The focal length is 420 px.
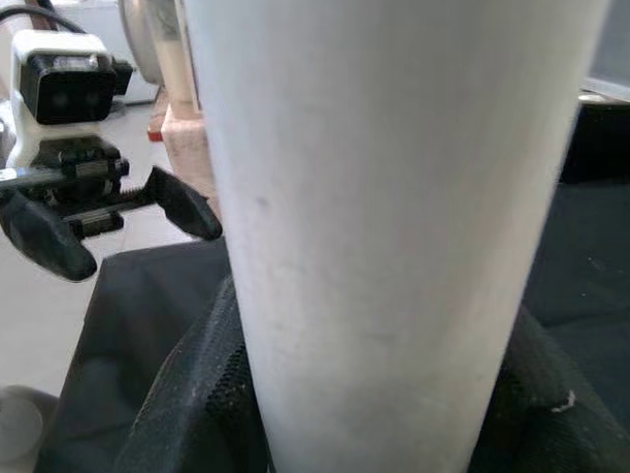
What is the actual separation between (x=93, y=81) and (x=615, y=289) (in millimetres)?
426

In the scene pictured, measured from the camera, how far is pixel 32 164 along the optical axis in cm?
24.8

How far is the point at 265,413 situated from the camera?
0.06 m

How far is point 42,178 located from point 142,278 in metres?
0.17

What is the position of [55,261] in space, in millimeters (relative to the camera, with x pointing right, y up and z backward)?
(-131, -13, -210)

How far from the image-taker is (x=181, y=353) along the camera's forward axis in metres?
0.06

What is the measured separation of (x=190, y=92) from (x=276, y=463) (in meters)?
0.83

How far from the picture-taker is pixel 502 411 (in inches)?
2.33

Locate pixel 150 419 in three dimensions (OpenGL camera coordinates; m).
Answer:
(-0.022, -0.025, -0.057)

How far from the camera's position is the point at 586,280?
370 millimetres

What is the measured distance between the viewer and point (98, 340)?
13.01 inches

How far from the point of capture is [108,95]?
0.807 feet

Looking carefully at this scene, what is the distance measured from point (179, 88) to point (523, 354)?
83.9 cm

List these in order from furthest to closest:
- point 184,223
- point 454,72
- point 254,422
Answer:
point 184,223, point 254,422, point 454,72

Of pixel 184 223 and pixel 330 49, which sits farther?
pixel 184 223

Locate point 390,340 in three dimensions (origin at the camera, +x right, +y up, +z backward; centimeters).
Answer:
(1.0, -1.3, -5.3)

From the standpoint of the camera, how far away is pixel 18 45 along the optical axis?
21.5cm

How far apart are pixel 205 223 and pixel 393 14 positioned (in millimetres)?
245

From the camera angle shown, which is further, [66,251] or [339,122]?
[66,251]

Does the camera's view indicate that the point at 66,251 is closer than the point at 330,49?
No

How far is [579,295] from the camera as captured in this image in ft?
1.16

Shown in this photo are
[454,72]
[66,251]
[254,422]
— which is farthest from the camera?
[66,251]

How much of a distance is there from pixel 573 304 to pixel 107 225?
1.194ft
